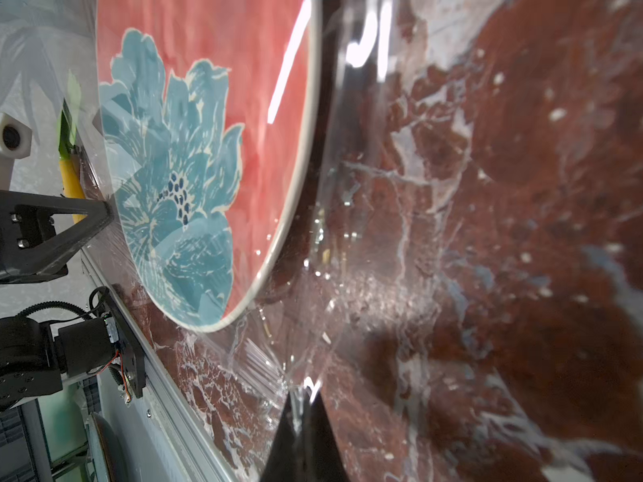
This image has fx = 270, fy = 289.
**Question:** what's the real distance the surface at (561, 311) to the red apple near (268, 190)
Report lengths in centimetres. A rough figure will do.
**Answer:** Red apple not found

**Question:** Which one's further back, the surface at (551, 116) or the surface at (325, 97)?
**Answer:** The surface at (325, 97)

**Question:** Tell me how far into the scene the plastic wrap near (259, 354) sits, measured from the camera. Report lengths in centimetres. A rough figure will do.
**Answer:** Approx. 15cm

